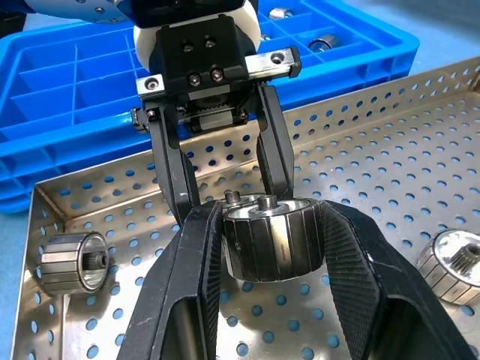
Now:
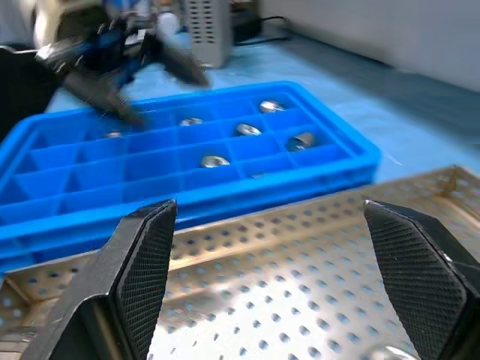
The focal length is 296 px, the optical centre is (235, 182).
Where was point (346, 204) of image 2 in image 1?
[382, 98]
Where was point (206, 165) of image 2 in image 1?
hidden
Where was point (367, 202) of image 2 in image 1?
on the gripper
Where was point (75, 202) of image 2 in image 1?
[89, 117]
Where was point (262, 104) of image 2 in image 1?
[272, 10]
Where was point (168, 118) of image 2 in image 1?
hidden
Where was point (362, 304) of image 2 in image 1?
[410, 190]
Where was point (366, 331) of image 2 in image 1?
[419, 212]
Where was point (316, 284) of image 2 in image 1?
[360, 177]
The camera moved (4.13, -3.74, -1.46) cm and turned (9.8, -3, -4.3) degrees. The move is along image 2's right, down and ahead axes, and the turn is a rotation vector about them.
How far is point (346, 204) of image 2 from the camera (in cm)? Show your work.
Same point in image 1: (382, 98)
Lens distortion: small
Corrected for the turn = (382, 98) rotated by (-9.8, 3, 4.3) degrees = (401, 161)
Disparity in x = 401 - 346 = 55 px
Pixels from centre = 401 - 235 = 166 px
Depth = (focal length * move right - pixels from centre * move ahead) / disparity = (296 * 4.13 - 166 * (-1.46)) / 55 = (1222.48 - (-242.36)) / 55 = 1464.84 / 55 = 26.6 cm
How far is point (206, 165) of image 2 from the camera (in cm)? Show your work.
Same point in image 1: hidden, so can't triangulate
Estimated depth ~ 30.1 cm
